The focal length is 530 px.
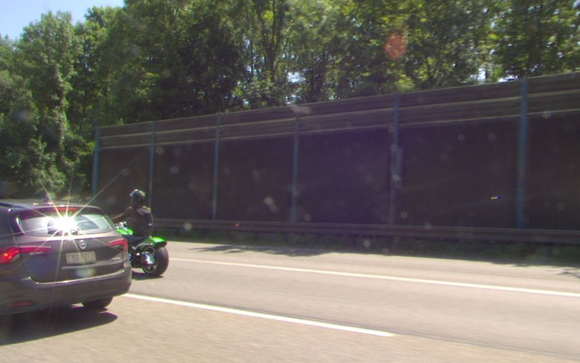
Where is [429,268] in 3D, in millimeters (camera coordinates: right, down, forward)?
(3108, 1857, 11413)

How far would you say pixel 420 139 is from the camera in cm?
1605

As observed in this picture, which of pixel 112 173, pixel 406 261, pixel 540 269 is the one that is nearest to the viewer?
pixel 540 269

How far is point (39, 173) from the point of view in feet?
152

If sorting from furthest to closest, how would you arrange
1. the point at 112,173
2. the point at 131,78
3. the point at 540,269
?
1. the point at 131,78
2. the point at 112,173
3. the point at 540,269

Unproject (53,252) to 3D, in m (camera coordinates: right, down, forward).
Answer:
(-2.51, 0.74, 5.98)

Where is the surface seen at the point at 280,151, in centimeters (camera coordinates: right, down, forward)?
(-29, -106, 1949)

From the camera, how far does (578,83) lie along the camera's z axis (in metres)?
13.3

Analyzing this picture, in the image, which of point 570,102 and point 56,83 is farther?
point 56,83

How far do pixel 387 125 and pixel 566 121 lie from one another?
5.46 m

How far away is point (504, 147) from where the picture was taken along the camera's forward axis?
14383 mm

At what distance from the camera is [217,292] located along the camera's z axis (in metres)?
8.80

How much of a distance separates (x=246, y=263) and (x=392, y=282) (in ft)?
13.5

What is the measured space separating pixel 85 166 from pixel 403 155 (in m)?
41.4

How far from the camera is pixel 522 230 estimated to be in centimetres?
1274

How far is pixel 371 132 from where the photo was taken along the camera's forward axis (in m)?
17.1

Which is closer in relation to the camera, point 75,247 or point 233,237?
point 75,247

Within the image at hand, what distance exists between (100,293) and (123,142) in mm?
20355

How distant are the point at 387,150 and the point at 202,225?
24.4ft

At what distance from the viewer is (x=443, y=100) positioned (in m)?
15.7

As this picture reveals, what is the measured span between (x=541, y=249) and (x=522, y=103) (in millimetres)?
3963

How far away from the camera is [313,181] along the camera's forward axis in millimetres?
18491

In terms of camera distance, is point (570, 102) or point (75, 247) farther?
point (570, 102)
